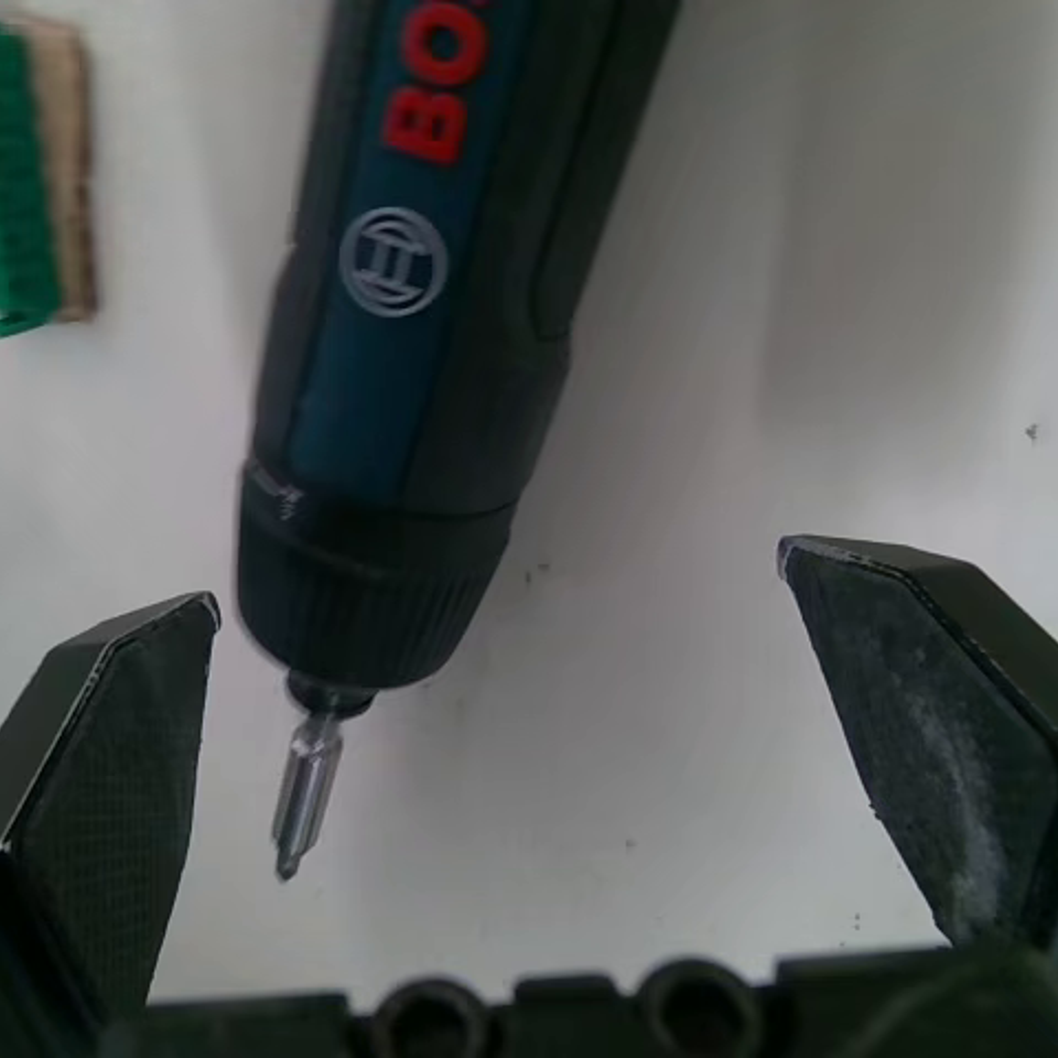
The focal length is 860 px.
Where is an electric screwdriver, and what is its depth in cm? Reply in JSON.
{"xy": [472, 133], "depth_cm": 9.1}
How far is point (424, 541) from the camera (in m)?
0.116
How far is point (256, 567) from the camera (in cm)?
12.4
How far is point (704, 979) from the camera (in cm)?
5.8
